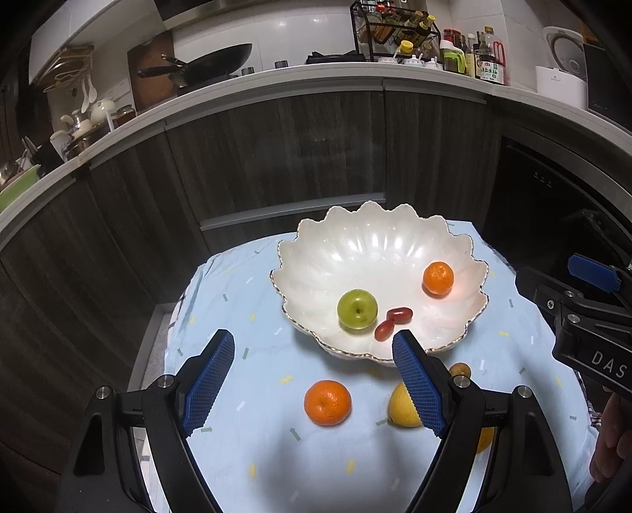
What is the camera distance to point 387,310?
308mm

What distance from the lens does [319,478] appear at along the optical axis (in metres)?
0.166

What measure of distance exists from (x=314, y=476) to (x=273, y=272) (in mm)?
236

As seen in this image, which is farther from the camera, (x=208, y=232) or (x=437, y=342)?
(x=208, y=232)

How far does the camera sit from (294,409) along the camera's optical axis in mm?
226

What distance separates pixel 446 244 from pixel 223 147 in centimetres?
56.5

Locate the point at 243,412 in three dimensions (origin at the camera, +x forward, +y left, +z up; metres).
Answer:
(0.225, 0.077, -0.157)

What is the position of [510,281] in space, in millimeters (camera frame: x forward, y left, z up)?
(295, -316, -20)

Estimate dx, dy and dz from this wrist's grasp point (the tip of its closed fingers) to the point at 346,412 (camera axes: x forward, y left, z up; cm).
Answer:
(7.0, -3.2, -10.1)

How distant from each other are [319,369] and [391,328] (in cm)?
9.6

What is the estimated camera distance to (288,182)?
63.8 centimetres

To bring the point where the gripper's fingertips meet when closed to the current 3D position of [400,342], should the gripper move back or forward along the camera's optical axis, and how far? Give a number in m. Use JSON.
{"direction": "back", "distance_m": 0.027}

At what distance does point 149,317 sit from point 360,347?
3.176 feet

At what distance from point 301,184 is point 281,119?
190 mm

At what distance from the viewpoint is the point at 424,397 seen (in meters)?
0.073

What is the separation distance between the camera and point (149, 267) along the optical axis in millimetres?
781

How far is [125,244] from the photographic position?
0.698 metres

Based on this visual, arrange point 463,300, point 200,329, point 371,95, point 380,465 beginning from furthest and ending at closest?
point 371,95 > point 200,329 > point 463,300 > point 380,465

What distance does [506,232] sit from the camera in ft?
1.968

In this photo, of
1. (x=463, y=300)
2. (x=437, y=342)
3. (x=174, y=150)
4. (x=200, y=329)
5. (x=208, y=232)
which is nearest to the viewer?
(x=437, y=342)

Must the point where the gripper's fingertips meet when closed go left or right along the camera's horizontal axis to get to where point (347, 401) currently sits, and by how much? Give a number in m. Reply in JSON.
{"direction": "right", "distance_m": 0.033}

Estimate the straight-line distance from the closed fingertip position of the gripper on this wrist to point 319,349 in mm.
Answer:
162

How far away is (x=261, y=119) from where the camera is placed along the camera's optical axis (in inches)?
20.19

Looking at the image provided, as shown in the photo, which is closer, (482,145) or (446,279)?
(446,279)

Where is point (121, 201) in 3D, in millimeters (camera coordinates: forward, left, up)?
(588, 627, 223)

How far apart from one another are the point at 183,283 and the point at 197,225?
286 mm

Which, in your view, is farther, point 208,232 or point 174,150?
point 208,232
